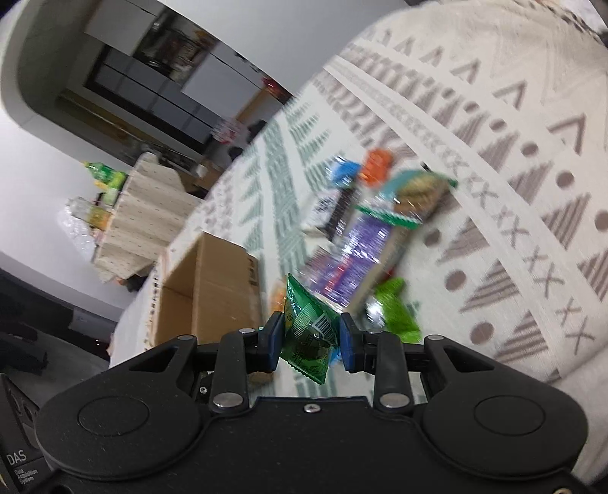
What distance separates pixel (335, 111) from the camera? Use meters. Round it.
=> About 0.44 m.
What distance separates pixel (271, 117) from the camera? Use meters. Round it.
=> About 2.00 m.
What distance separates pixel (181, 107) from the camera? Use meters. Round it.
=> About 2.75 m.
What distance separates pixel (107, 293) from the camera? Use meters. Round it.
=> About 1.52 m.
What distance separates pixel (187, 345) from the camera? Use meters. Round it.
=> About 0.08 m.
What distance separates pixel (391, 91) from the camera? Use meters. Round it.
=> About 0.35 m.
